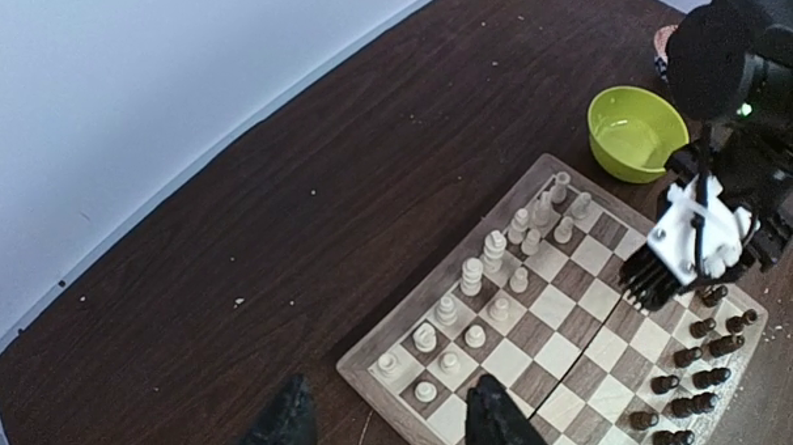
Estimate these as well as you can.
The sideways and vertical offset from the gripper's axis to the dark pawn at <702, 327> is 0.26 m right and 0.15 m down.
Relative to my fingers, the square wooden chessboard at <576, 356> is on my right.
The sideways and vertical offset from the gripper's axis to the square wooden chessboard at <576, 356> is 0.15 m right and 0.18 m down.
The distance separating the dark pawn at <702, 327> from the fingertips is 0.34 m.
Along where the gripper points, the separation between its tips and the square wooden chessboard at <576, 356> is 0.16 m.
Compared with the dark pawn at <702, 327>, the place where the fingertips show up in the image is lower.
